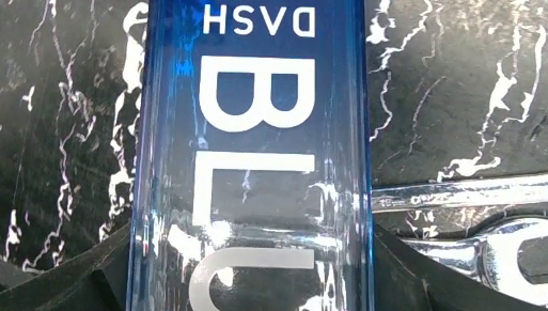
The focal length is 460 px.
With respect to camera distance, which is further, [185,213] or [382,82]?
[382,82]

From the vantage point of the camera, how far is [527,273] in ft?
0.77

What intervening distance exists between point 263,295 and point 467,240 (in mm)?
167

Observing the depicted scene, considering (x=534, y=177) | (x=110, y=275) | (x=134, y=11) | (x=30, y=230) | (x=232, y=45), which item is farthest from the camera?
(x=30, y=230)

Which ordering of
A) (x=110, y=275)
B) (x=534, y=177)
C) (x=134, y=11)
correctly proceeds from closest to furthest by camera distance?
(x=110, y=275) < (x=534, y=177) < (x=134, y=11)

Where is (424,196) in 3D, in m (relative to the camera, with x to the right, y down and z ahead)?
(0.079, 0.021, 0.244)

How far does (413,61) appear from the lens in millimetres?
232

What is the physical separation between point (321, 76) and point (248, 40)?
0.02m

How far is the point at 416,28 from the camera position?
228 millimetres

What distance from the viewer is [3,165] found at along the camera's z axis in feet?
1.05

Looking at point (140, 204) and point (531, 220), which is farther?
point (531, 220)

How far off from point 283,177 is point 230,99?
2.5cm

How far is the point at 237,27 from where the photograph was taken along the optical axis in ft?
0.42

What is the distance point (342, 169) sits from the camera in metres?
0.12

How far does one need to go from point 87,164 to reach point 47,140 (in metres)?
0.03

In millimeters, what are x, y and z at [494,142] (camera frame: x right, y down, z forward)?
(108, -6, 231)

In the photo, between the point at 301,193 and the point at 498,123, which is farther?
the point at 498,123

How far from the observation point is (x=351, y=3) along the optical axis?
13.2cm

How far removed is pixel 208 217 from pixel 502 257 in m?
0.18

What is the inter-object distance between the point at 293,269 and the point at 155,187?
39mm

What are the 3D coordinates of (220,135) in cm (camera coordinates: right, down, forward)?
(-1.4, -0.5, 11.8)

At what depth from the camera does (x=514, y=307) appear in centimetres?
7.6

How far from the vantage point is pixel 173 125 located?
118mm
